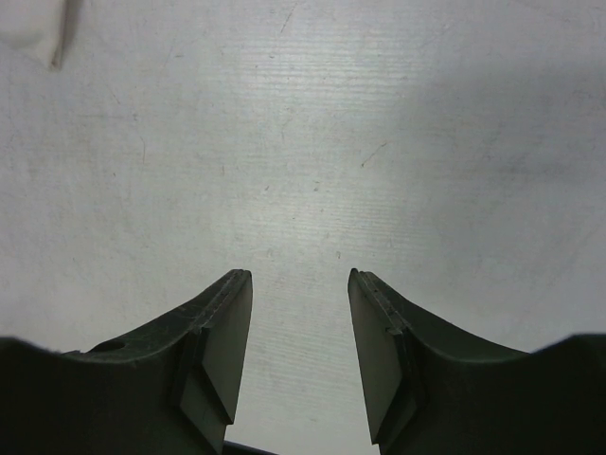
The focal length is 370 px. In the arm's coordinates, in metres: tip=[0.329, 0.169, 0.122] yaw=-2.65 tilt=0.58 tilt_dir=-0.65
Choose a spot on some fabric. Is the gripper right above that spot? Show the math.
Fabric: pixel (30, 23)
Where the gripper would land: (341, 196)
Gap right in the image ≈ -0.241 m
Gap up in the image ≈ 0.115 m
Image right, in the arm's axes = (cos(yaw), sin(yaw)) = (cos(-2.65), sin(-2.65)) = (-0.882, -0.472)
Image up, in the arm's axes = (-sin(yaw), cos(yaw)) = (0.472, -0.882)
Move = gap right × image right + gap up × image up = -0.241 × (-0.882, -0.472) + 0.115 × (0.472, -0.882) = (0.267, 0.012) m
Target = tip + move = (0.329, 0.169) + (0.267, 0.012) = (0.596, 0.181) m
Distance to move = √(0.267² + 0.012²) = 0.267 m
Lined up (within 0.02 m)? 0.267 ≥ 0.02, so no
